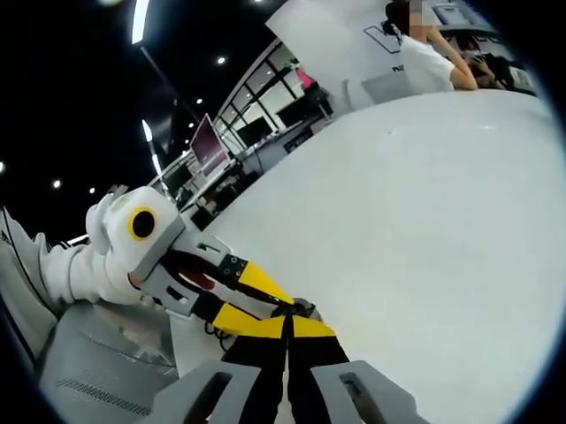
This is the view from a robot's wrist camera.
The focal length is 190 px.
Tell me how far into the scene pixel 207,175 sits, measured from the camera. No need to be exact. Approximately 36 inches.
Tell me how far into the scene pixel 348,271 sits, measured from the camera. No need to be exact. Approximately 6 inches.
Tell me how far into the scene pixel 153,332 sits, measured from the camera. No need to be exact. Approximately 9 inches.
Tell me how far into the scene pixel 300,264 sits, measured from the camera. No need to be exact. Approximately 8 inches.
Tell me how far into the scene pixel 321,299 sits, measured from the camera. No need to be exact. Approximately 6 inches.
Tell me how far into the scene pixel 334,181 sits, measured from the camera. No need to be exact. Approximately 12 inches.
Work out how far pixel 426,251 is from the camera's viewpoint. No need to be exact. Approximately 5 inches.
